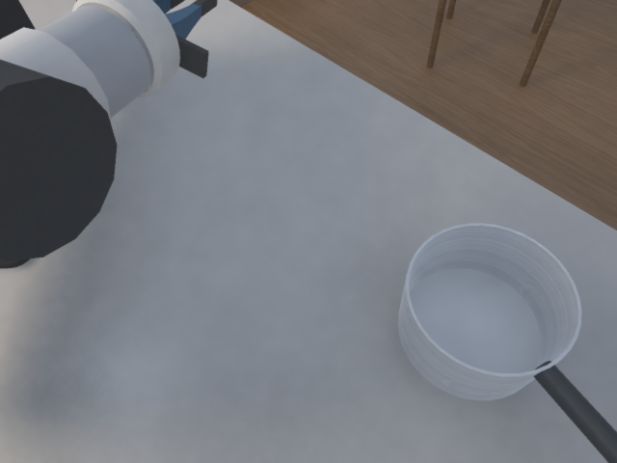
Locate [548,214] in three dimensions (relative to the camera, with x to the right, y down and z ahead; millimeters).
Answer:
(326, -23, 631)

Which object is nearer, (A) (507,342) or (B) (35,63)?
(B) (35,63)

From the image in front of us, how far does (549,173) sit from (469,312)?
1.287 metres

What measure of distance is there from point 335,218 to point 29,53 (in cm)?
42.8

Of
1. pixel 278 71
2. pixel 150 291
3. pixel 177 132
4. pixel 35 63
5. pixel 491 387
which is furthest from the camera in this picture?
pixel 278 71

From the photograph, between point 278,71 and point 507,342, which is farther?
point 278,71

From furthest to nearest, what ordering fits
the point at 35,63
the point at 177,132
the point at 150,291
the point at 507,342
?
the point at 177,132
the point at 150,291
the point at 507,342
the point at 35,63

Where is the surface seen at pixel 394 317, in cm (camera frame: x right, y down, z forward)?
(10.4, 10.4, 55.8)

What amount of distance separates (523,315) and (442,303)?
9.3 centimetres

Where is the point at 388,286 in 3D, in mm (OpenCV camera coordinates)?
(101, 69, 581)

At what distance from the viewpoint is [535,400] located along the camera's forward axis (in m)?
0.498

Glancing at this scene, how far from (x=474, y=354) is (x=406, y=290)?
12.9 cm

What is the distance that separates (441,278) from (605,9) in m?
2.260

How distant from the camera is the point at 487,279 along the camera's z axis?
0.576m

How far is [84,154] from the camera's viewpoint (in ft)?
0.929

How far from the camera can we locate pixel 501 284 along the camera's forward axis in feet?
1.876

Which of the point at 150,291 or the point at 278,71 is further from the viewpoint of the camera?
the point at 278,71

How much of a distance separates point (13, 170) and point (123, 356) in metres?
0.358

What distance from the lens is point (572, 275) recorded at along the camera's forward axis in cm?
57.8

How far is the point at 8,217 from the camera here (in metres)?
0.250

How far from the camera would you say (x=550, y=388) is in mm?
416

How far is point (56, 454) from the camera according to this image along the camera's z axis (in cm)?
49.0

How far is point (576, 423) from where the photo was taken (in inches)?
15.63
